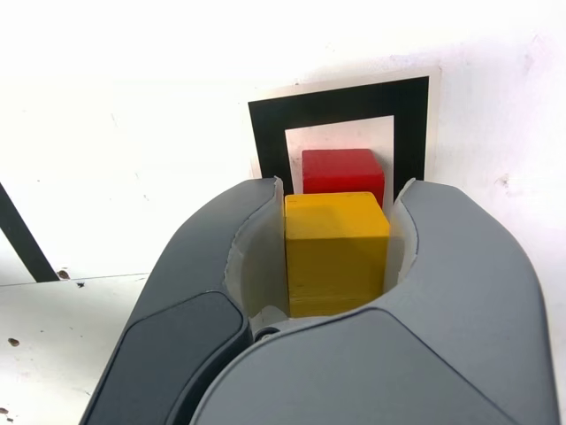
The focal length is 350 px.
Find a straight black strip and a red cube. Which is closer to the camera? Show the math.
Straight black strip: at (19, 237), depth ≈ 24.5 cm
Red cube: at (344, 173), depth ≈ 17.1 cm
Compare the depths: 17.1 < 24.5
Closer to the camera: red cube
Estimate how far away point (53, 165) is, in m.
0.216
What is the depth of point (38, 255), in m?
0.252
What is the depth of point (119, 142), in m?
0.206
